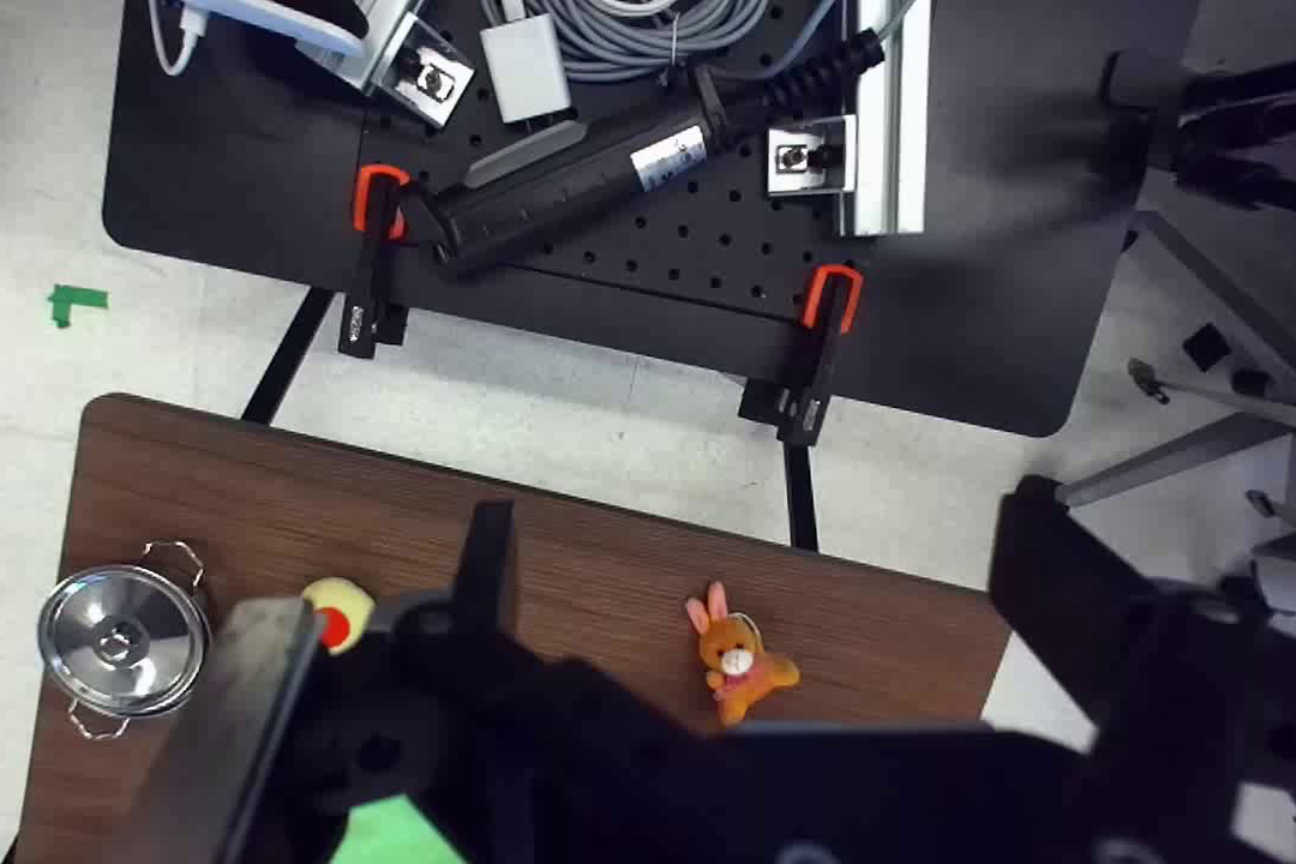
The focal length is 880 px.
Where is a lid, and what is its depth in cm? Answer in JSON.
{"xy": [123, 622], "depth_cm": 52.4}
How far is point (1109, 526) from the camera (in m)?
1.32
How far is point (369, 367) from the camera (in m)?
1.21
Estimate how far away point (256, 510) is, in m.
0.56
